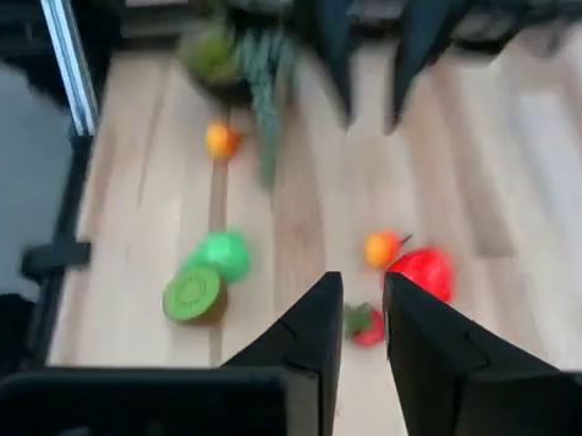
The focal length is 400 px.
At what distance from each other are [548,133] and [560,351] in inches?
8.60

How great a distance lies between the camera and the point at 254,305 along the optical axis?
34.1 cm

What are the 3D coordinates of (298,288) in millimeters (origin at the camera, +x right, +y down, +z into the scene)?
(8, 61, 343)

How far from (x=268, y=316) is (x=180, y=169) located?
17.8cm

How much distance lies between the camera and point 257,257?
360mm

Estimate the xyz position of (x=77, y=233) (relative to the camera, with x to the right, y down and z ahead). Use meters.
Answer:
(-0.199, 0.015, 0.389)

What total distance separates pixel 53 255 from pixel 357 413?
29.8 cm

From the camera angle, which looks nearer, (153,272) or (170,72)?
(153,272)

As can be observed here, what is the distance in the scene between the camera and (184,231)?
379mm

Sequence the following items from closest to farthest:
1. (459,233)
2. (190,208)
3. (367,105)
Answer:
(459,233)
(190,208)
(367,105)

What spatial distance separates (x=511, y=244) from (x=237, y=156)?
0.275 metres

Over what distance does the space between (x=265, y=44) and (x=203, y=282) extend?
0.745 feet

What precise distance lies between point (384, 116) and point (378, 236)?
150 millimetres

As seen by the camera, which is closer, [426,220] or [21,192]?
[426,220]

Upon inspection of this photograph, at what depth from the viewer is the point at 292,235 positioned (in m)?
0.366

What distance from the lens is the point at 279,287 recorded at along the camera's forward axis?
1.134 feet

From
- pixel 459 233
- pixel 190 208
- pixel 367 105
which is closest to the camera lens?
pixel 459 233

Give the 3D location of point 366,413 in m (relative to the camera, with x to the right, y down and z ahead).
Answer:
(0.057, 0.148, 0.295)

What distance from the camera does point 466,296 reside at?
1.063 feet

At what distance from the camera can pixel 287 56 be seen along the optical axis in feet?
1.302

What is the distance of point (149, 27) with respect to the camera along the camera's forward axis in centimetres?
49.2

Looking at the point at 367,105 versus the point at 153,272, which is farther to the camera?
the point at 367,105

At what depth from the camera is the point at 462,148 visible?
1.271 ft
